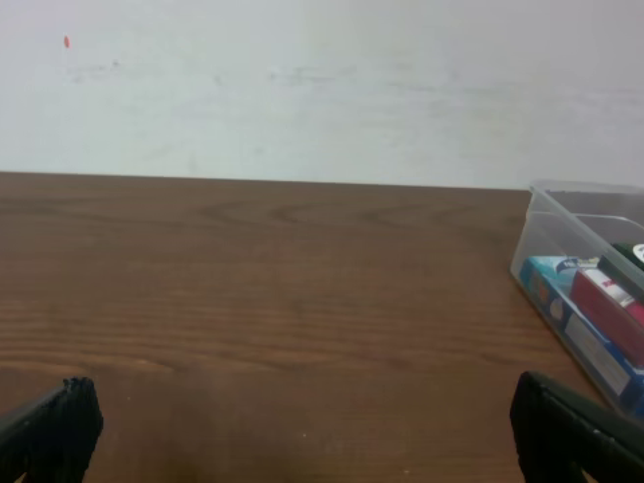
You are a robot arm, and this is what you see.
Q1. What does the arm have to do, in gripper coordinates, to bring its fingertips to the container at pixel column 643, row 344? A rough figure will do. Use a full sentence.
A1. Measured from the fingertips in the end effector's frame, the container at pixel column 643, row 344 lies 242 millimeters right, 124 millimeters down and 170 millimeters forward.

